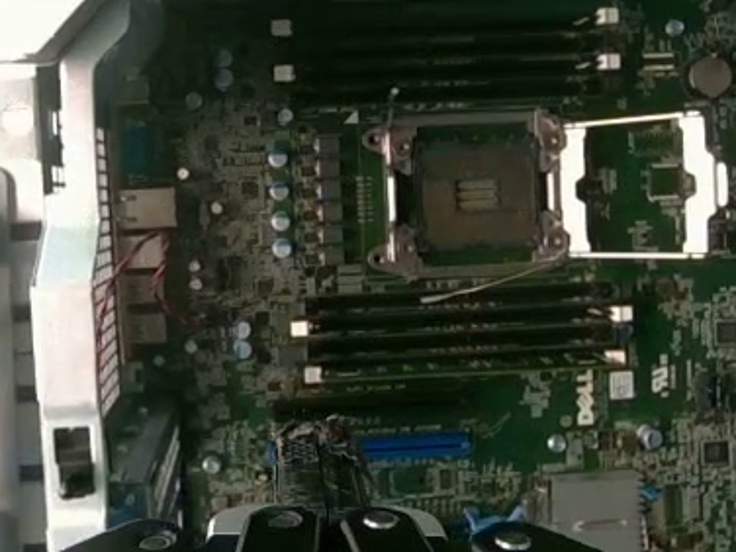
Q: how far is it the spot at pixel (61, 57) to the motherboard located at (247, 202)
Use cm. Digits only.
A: 15.0
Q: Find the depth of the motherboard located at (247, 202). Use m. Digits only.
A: 0.353
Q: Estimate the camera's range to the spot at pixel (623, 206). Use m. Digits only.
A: 0.379
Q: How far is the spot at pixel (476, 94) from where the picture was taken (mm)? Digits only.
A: 363
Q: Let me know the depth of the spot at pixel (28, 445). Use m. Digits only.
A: 0.367
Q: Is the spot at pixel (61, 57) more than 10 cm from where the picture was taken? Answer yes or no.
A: Yes
